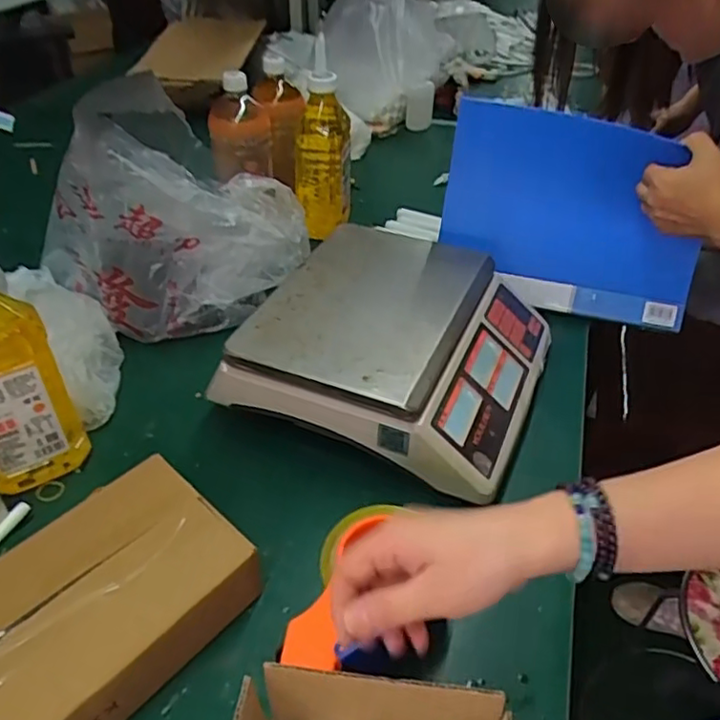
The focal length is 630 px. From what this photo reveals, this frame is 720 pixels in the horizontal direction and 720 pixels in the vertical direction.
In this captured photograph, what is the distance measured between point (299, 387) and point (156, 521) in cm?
17.3

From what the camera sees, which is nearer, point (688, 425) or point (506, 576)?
point (506, 576)

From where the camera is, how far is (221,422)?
0.641 meters

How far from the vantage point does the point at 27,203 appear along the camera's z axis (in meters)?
1.049

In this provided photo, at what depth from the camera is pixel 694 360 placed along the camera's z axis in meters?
1.287

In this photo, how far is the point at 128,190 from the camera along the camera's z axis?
0.651m

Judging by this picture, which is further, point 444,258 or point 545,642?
point 444,258

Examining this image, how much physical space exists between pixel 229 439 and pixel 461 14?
1.195 metres

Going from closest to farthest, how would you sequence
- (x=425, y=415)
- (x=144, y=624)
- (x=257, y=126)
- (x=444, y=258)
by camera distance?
1. (x=144, y=624)
2. (x=425, y=415)
3. (x=444, y=258)
4. (x=257, y=126)

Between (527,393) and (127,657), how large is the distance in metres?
0.456

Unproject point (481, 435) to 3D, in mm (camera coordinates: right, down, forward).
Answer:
(114, 71, 594)

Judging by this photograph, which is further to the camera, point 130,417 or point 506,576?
point 130,417

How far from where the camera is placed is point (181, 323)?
29.61 inches

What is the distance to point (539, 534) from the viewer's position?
0.325 m

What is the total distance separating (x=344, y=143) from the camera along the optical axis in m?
0.891

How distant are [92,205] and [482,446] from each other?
1.541 feet

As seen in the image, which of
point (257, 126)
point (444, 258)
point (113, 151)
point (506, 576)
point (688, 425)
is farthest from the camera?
point (688, 425)

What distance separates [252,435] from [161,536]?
175 mm

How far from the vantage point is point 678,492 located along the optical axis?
13.07 inches

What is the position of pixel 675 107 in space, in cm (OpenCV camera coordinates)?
(60.7, -48.6, 121.8)

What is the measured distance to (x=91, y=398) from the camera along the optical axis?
0.651 m

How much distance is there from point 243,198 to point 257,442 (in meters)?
0.331

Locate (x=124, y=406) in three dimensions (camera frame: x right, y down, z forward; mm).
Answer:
(-250, 49, 673)
